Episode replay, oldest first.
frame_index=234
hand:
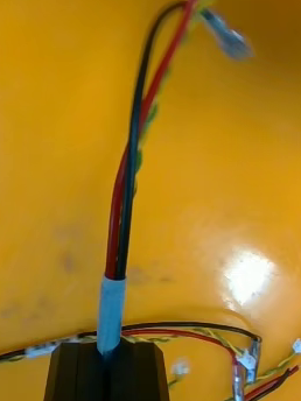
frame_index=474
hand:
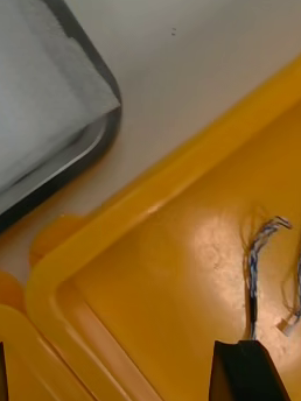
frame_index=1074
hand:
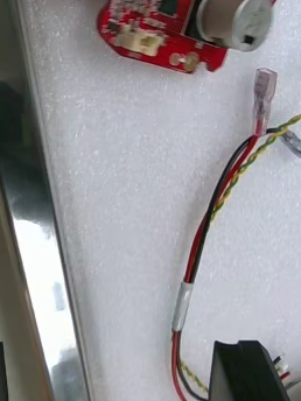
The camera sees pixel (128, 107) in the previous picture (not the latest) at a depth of 294 millimetres.
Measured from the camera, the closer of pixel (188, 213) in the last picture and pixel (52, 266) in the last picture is pixel (52, 266) in the last picture.
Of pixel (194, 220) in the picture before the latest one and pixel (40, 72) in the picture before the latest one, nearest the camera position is pixel (40, 72) in the picture before the latest one.
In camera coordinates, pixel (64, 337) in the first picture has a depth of 215 millimetres.
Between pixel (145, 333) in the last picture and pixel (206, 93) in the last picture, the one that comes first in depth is pixel (206, 93) in the last picture.
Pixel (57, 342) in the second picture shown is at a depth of 242 millimetres.
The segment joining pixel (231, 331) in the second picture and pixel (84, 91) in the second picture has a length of 202 millimetres.
